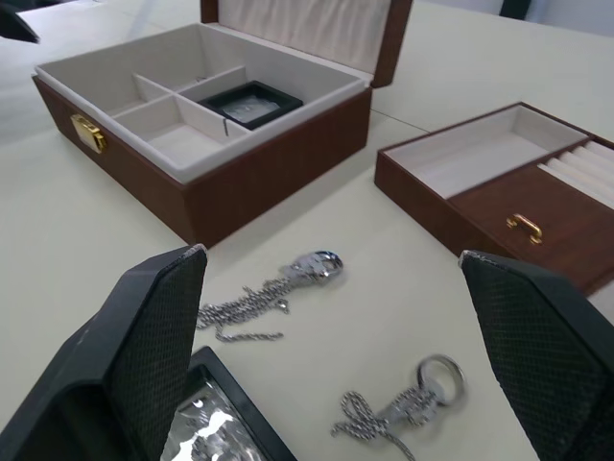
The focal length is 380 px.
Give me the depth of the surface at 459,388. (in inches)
6.5
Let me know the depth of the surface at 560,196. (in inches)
8.8
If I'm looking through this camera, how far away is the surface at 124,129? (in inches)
8.9
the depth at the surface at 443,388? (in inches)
6.5
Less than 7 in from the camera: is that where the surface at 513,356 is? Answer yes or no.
yes
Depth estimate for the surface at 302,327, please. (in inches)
7.5
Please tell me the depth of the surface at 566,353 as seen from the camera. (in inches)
2.5
